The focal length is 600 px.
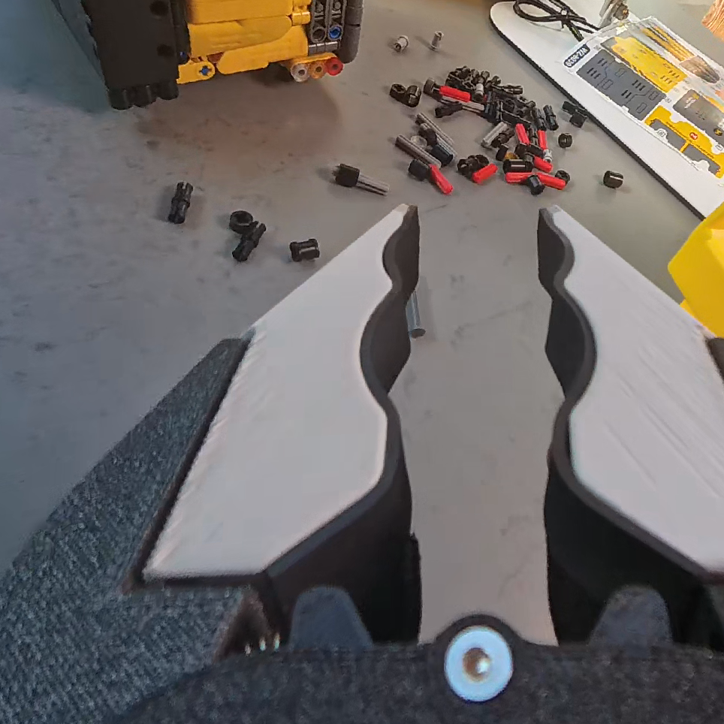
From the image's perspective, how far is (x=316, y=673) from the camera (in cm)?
5.7

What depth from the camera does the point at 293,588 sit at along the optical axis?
0.231ft

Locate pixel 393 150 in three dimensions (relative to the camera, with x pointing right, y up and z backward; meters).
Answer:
(0.016, 0.097, -0.264)

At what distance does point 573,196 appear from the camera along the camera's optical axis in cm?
27.8

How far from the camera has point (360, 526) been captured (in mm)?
73

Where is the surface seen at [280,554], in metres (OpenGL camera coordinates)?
(-0.007, -0.019, -0.071)

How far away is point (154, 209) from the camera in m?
0.22

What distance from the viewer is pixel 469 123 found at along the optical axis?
288mm

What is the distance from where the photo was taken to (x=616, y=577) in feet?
0.23

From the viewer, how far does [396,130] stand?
0.27 metres

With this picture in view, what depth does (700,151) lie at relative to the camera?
0.32 m
